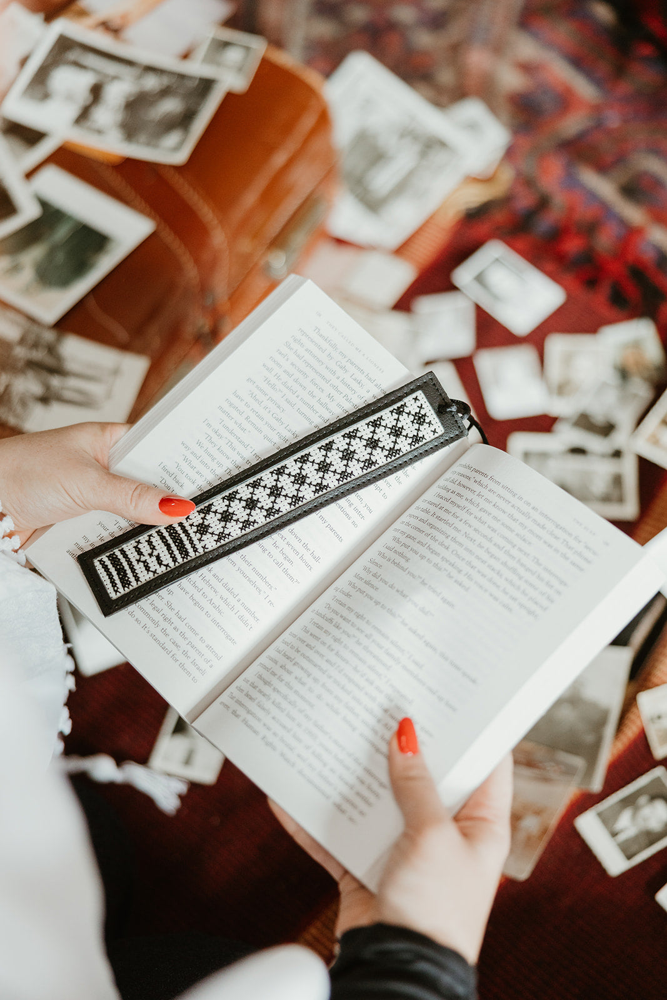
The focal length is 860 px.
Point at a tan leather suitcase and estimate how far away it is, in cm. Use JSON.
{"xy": [213, 223], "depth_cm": 58.4}
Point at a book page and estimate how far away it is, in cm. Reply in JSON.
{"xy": [209, 453], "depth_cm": 41.3}
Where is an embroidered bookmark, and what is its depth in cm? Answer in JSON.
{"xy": [279, 492], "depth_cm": 40.2}
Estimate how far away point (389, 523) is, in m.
0.412
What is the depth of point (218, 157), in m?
0.596
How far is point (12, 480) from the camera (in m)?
0.429
